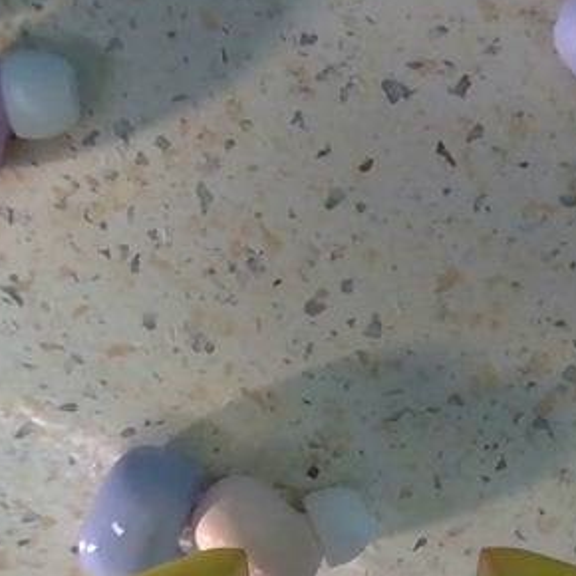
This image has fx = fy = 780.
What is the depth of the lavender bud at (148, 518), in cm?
11.7
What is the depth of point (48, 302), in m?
0.119
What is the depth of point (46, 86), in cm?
10.3
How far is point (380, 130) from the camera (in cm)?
11.6
